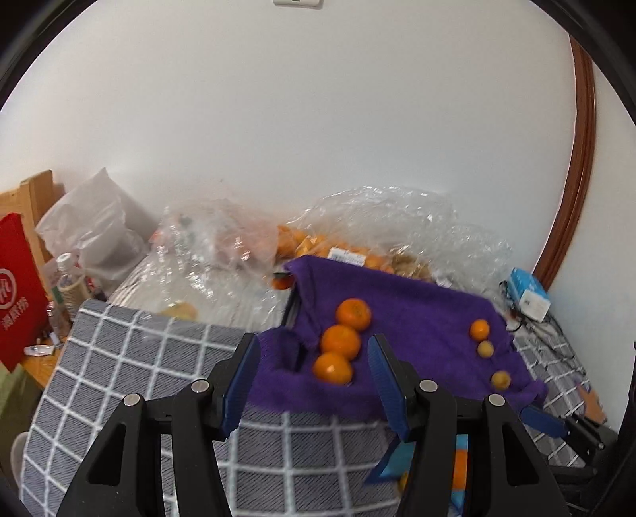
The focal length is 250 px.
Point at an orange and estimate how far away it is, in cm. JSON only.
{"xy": [352, 313], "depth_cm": 26.6}
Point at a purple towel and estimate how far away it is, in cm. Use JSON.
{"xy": [425, 320], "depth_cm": 31.8}
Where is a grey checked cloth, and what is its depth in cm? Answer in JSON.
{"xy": [283, 463], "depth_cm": 14.5}
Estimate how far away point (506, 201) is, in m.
0.423
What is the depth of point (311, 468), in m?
0.146
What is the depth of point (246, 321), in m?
0.258
